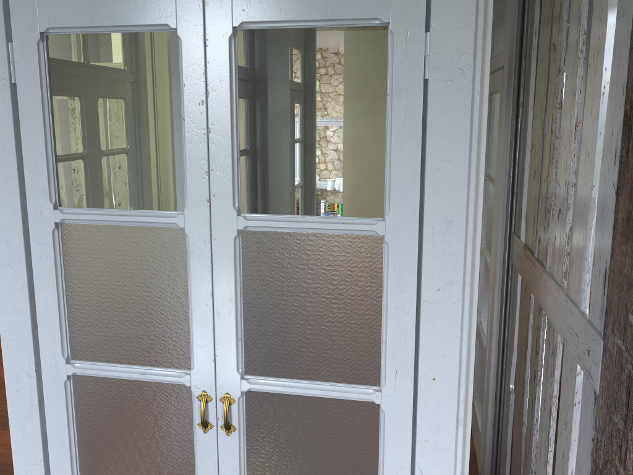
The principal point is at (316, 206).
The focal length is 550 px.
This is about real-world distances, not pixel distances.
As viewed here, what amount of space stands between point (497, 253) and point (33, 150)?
193 cm

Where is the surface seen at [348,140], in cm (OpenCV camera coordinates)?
(8, -16, 129)

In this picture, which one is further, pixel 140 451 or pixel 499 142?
pixel 499 142

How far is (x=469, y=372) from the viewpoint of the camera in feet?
4.37

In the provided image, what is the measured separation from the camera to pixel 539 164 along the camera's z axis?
5.91 ft

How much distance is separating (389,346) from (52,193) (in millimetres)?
955

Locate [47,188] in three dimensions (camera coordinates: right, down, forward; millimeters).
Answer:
(-704, -48, 1431)

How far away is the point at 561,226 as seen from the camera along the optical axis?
152 cm

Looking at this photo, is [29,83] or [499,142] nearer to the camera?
[29,83]

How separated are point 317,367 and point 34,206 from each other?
0.85 m

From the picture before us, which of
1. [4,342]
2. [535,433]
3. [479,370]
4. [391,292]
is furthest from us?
[479,370]

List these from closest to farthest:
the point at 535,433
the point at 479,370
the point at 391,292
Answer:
1. the point at 391,292
2. the point at 535,433
3. the point at 479,370

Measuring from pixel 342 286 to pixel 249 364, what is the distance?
0.33 metres

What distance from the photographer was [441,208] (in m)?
1.25

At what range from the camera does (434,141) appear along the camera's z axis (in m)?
1.23

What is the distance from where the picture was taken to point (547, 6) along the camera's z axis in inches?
69.5

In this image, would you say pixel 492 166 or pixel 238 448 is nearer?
pixel 238 448

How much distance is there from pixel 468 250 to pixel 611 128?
0.40 meters

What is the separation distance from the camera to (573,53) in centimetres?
145

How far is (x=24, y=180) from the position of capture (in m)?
1.45

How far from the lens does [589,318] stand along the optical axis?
4.13 feet

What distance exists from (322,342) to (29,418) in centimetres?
88

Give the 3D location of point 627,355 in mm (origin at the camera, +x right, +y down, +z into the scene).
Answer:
(576, 276, 1013)
